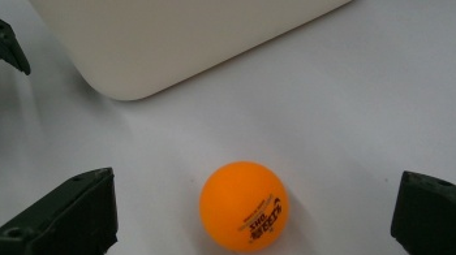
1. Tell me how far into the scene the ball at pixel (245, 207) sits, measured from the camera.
Estimated at 11.1 centimetres.
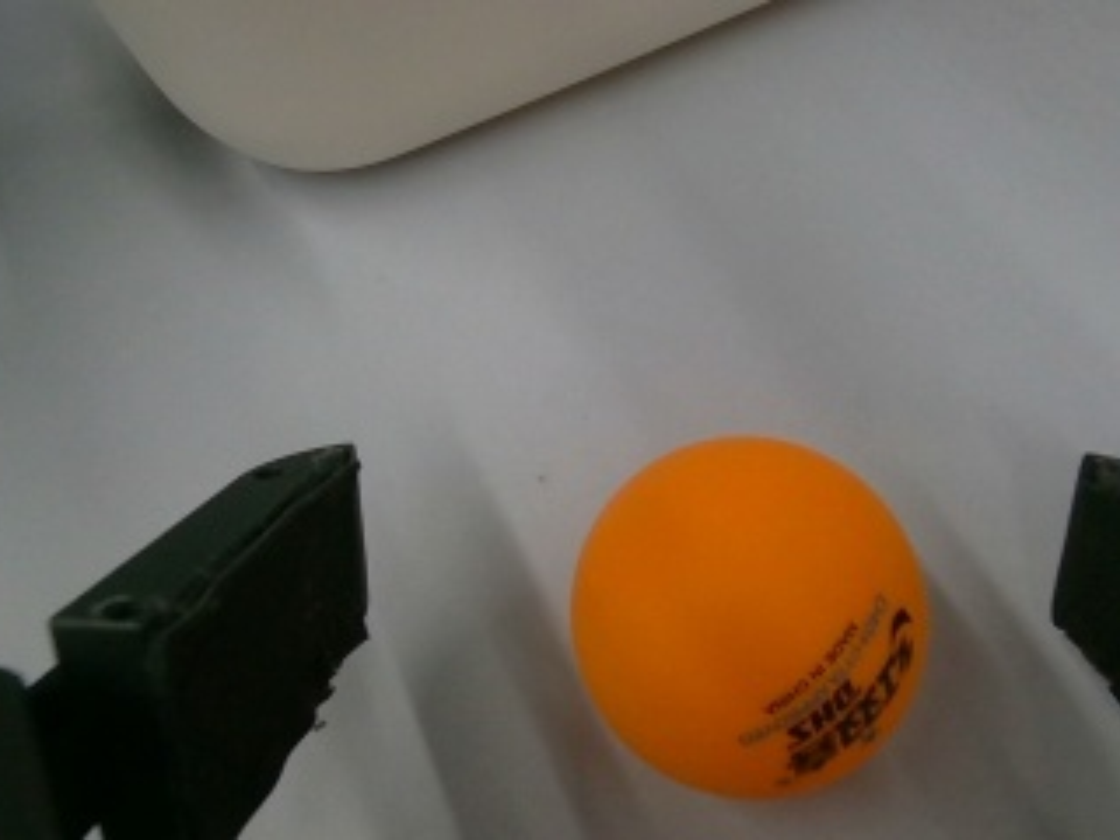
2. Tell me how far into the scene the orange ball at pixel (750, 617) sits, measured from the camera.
Estimated at 7.1 centimetres.
